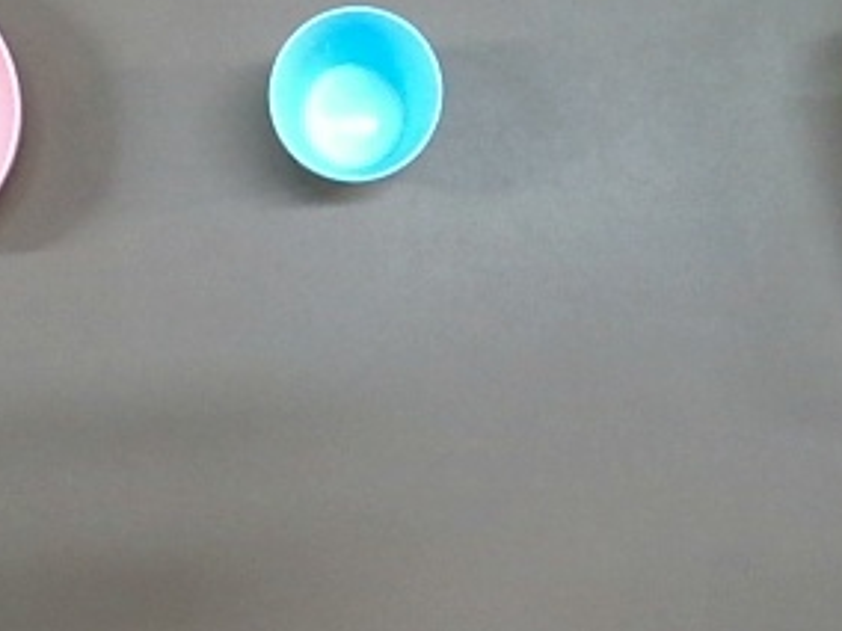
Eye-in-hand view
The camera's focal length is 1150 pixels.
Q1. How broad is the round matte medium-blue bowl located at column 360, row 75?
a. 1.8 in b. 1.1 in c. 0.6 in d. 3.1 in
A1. d

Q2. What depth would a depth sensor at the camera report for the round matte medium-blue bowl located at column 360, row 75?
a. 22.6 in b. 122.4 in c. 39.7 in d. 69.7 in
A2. a

